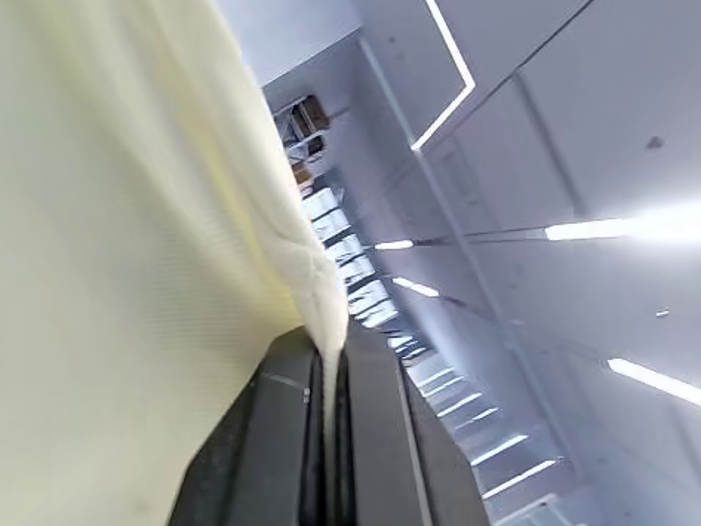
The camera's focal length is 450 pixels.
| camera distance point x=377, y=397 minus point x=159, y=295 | -28 millimeters |
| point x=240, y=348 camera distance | 96 millimeters |
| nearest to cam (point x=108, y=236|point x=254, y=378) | point x=254, y=378 |
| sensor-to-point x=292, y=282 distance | 81 millimeters |
